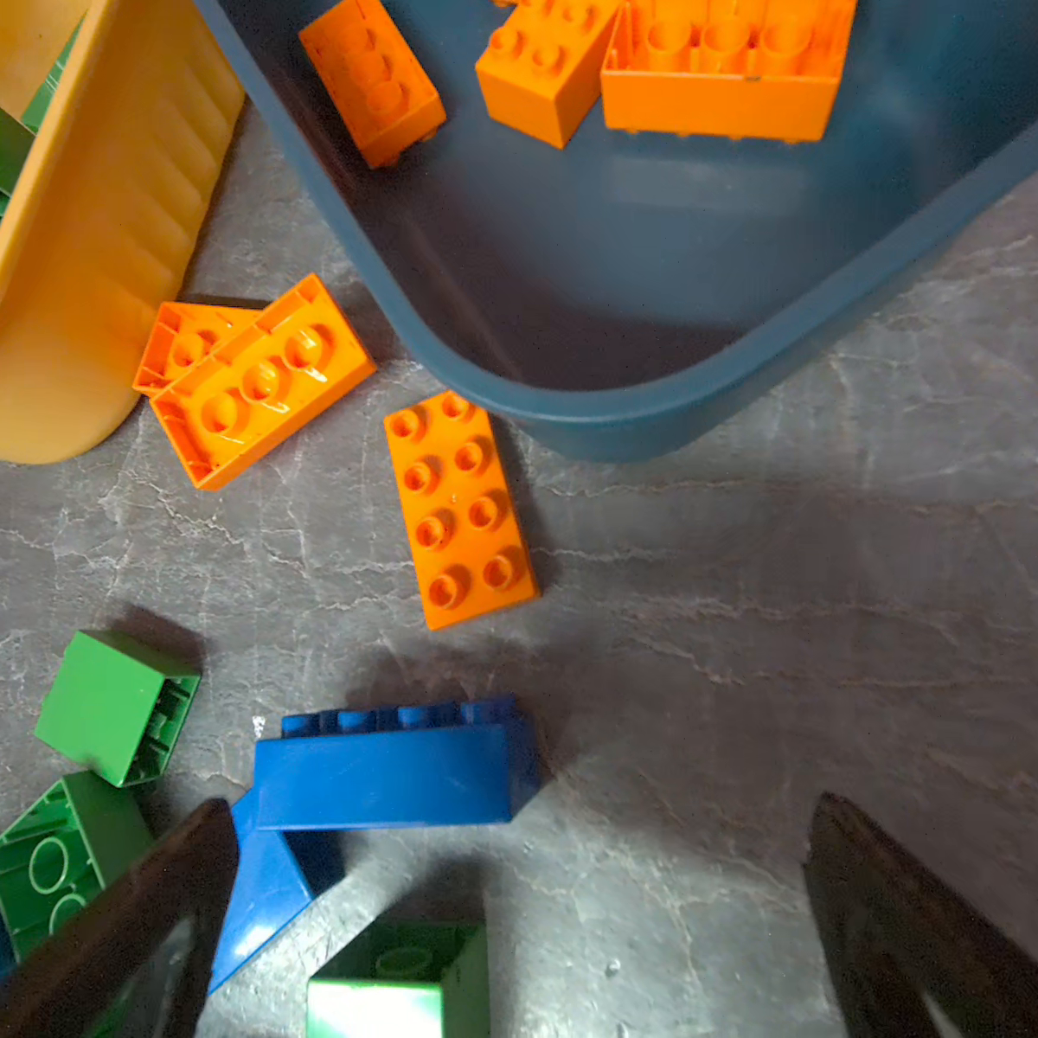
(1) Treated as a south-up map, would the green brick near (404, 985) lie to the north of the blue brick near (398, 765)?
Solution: yes
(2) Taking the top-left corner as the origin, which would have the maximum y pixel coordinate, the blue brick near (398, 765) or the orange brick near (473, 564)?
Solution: the blue brick
